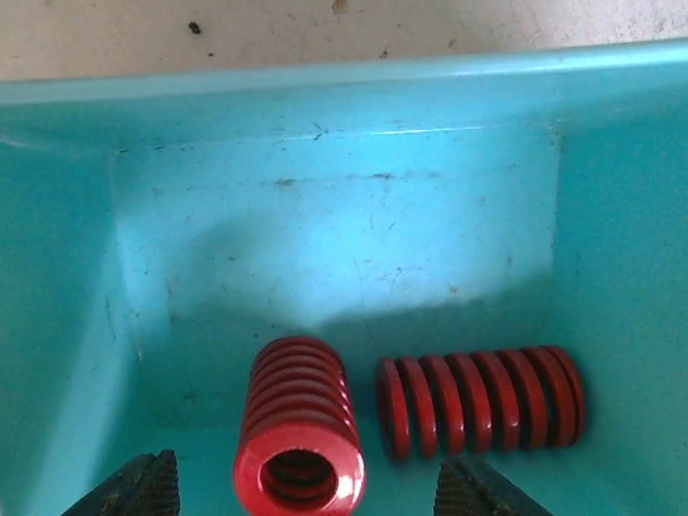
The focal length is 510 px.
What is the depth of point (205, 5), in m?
0.133
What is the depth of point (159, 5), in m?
0.133
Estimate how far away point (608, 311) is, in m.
0.129
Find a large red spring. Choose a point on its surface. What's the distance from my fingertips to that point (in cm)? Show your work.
Where the fingertips would meet: pixel (313, 484), depth ≈ 9.5 cm
Large red spring: pixel (298, 468), depth ≈ 12.1 cm
Ahead = object depth − fingertip depth = 12.1 − 9.5 = 2.6 cm
Right of the fingertips ≈ -0.3 cm
Down from the fingertips ≈ 0.5 cm
Straight-line distance = √(ahead² + right² + down²) = √(2.6² + (-0.3)² + 0.5²) = 2.7 cm
